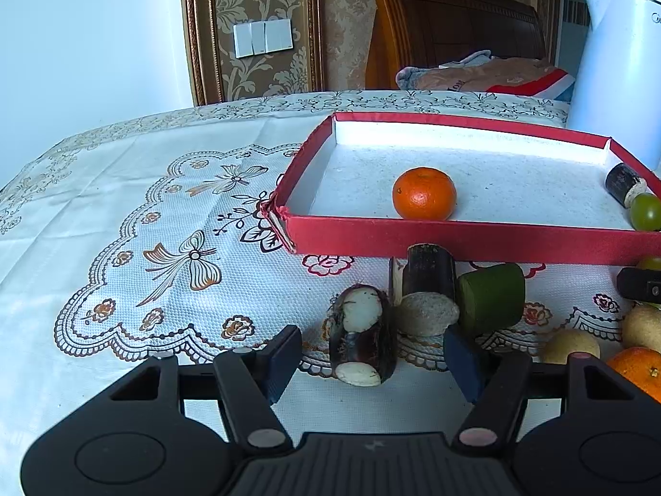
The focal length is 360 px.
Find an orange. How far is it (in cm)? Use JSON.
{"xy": [423, 191], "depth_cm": 22.6}
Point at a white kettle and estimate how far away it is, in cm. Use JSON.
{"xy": [623, 98], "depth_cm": 33.2}
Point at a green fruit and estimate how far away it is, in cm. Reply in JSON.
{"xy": [647, 211], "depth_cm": 22.5}
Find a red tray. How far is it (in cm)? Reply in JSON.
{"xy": [533, 198], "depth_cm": 27.7}
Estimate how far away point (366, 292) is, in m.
0.139
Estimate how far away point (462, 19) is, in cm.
131.8
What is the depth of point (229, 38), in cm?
72.4
